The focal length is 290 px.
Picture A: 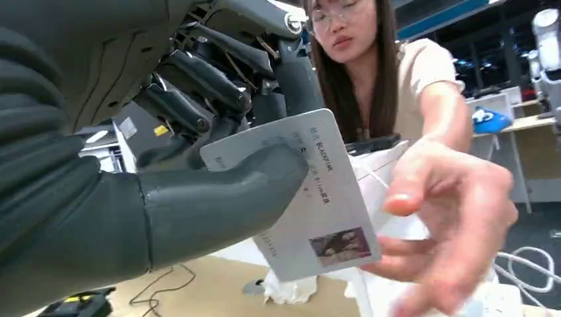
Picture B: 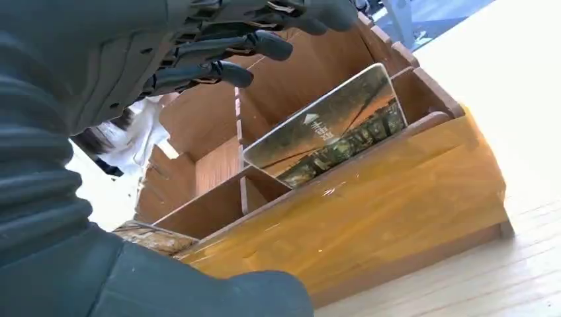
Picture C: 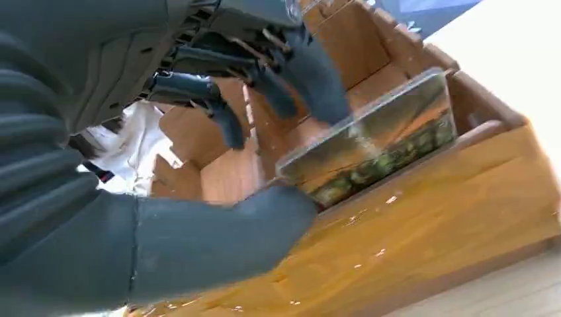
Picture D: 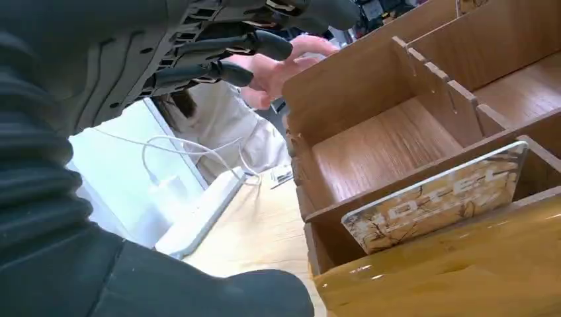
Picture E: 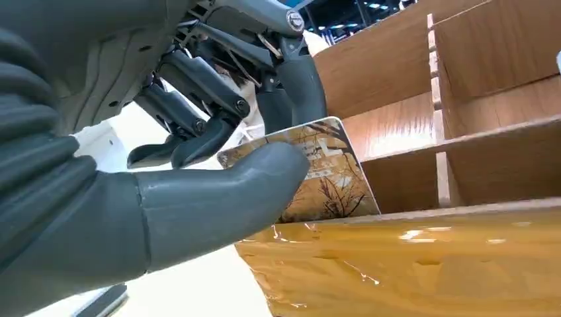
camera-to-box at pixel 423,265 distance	8.2 centimeters
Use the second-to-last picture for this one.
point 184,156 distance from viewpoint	57.8 centimeters
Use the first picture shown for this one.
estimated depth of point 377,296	32.4 centimeters
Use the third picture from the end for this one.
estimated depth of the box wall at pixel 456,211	10.6 centimeters
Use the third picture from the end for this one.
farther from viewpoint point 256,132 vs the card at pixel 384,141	Point 256,132
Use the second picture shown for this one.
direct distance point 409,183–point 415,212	1.5 centimeters
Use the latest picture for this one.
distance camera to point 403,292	8.9 centimeters
